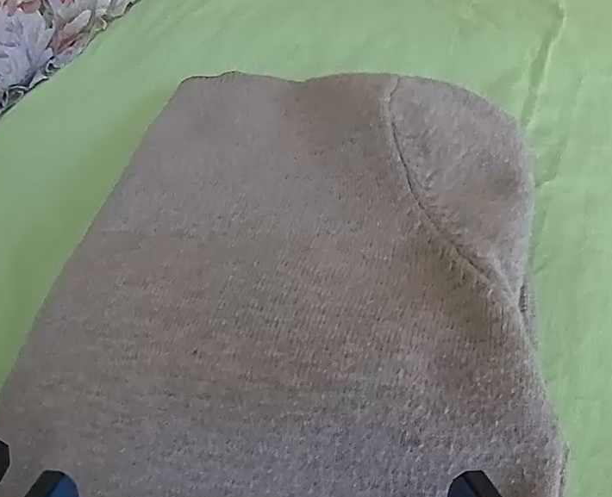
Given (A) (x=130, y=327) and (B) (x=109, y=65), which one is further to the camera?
(B) (x=109, y=65)

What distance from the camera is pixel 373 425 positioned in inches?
6.85

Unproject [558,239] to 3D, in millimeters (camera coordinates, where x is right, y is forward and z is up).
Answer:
(138, 272, 10)

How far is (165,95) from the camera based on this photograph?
45.6cm

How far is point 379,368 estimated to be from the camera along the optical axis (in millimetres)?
184

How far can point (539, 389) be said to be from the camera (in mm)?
167

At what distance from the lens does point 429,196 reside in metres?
0.23

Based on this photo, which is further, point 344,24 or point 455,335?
point 344,24

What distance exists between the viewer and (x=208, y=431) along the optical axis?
0.18 meters

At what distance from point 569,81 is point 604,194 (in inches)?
4.29

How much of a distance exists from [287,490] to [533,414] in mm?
88

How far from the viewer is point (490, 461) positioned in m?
0.16

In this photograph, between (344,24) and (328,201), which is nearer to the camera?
(328,201)

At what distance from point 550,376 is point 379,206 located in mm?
110

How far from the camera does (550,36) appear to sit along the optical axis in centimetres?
37.9

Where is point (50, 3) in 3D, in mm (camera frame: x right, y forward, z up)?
(-310, 577, 326)

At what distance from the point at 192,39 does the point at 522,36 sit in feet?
1.02
